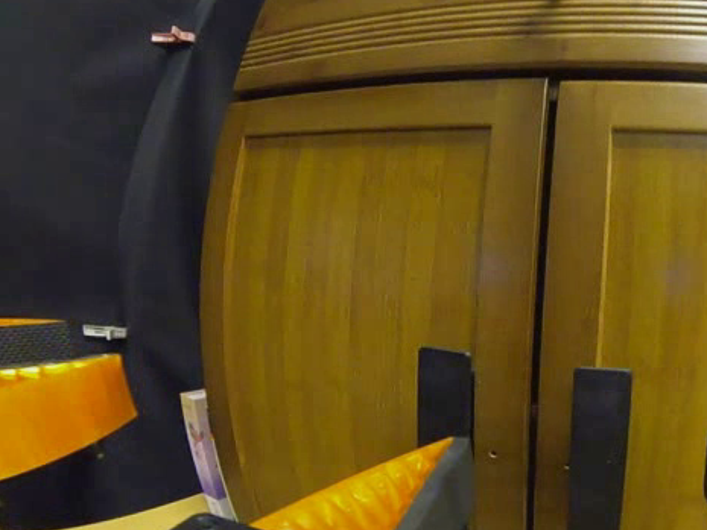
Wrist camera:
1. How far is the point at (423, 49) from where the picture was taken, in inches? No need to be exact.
12 in
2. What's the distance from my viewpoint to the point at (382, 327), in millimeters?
304 mm
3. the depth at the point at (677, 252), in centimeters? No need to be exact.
21 cm
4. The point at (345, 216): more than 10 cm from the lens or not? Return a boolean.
true
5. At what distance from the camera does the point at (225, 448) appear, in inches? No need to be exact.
15 in
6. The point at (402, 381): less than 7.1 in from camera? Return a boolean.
false
